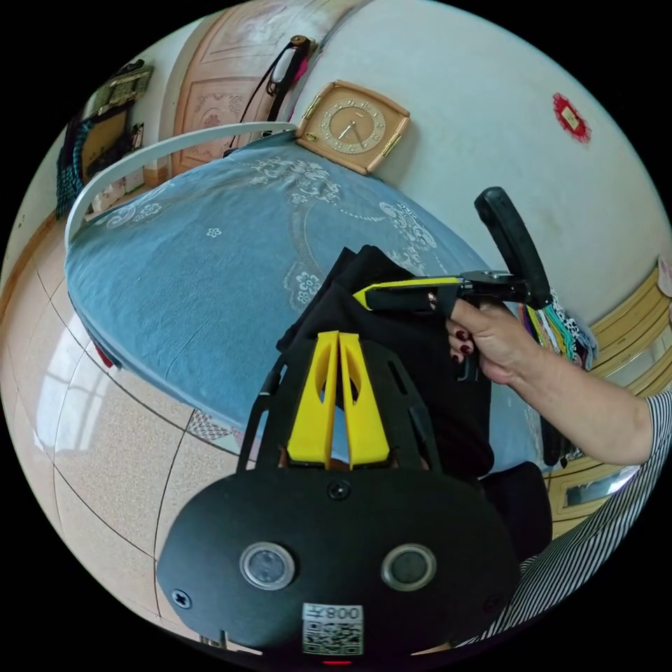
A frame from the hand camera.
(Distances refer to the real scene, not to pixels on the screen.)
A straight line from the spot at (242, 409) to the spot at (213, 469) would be 72.4 centimeters long.
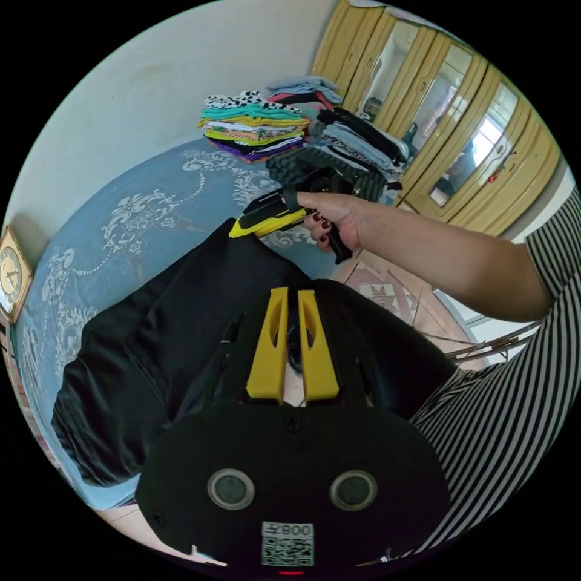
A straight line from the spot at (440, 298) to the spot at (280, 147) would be 208.1 centimeters long.
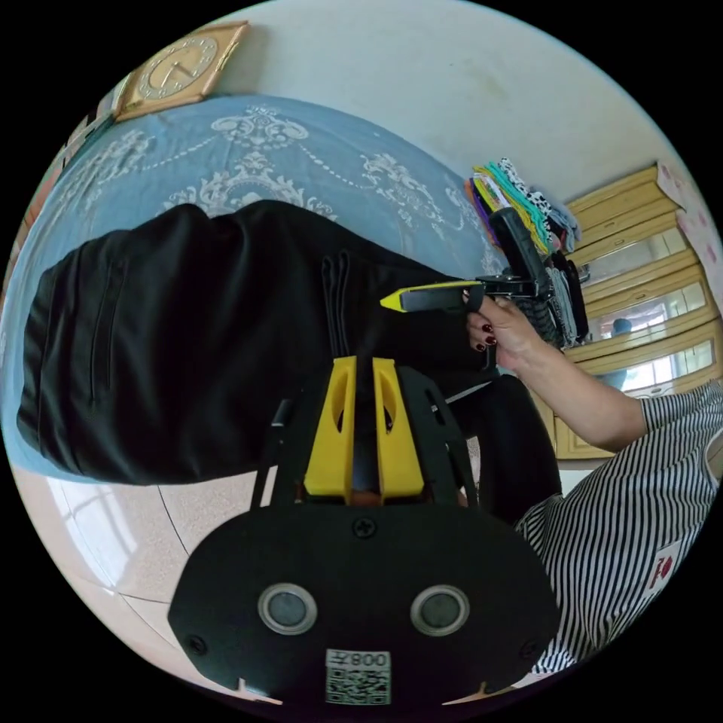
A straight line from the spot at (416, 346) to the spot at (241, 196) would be 44.4 centimeters long.
